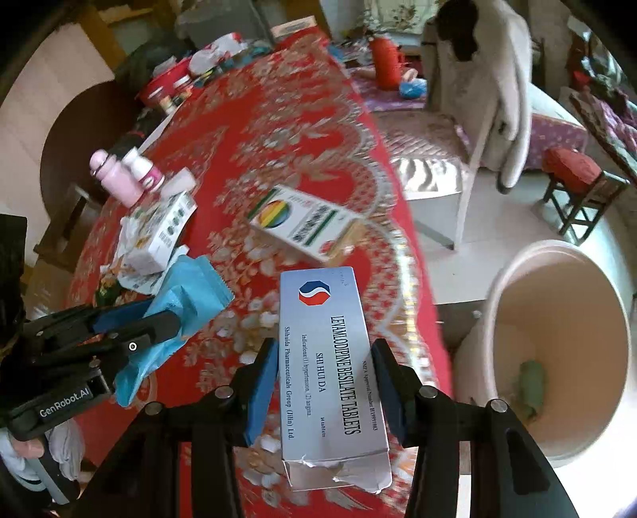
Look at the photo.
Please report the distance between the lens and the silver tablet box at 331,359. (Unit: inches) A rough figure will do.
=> about 4 inches
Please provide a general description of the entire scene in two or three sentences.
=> A table covered with a patterned red cloth holds several boxes, bottles and other household items. Black gripper jaws with blue pads are positioned around a tablet box in the foreground, while another gripper on the left is at a crumpled blue wrapper. A chair, a small stool and a cream-coloured bin stand on the pale floor to the right.
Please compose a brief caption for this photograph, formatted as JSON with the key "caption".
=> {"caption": "Robotic grippers at work over a red-covered table of boxes and bottles"}
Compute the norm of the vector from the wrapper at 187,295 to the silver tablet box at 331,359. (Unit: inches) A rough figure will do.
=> about 4 inches
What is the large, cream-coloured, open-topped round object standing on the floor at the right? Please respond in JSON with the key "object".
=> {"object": "bin"}
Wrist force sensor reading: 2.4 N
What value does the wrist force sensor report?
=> The wrist force sensor reports 2.4 N.
